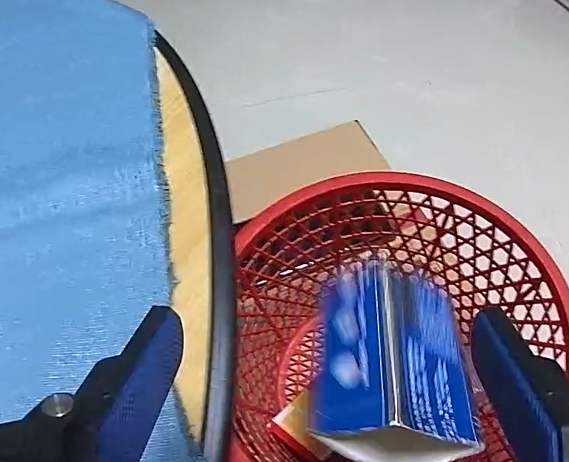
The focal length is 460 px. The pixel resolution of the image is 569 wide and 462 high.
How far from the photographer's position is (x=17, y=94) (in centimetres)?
33.5

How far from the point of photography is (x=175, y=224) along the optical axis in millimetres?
251

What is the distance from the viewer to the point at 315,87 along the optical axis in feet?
3.963

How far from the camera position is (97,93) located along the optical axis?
0.322 m

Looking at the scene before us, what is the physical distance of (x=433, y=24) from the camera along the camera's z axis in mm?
1361

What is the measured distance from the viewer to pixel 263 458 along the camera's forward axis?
8.70 inches

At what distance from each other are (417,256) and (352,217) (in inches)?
2.38

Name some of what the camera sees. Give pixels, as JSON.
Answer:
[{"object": "blue carton", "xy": [390, 366]}, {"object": "red mesh basket", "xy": [500, 265]}]

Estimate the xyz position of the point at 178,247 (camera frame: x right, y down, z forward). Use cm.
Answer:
(-5.8, 0.9, 24.3)

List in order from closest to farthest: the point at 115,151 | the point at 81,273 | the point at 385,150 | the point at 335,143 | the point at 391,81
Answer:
the point at 81,273 → the point at 115,151 → the point at 335,143 → the point at 385,150 → the point at 391,81

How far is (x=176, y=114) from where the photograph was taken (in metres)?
0.300

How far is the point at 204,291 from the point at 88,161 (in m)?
0.133

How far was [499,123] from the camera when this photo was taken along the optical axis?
1.096 metres

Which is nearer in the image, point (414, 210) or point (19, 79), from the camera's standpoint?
point (414, 210)

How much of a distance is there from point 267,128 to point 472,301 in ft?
2.947

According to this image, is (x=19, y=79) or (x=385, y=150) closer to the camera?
(x=19, y=79)

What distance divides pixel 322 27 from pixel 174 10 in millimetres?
563

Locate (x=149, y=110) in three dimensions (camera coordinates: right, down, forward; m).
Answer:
(-0.096, -0.083, 0.306)
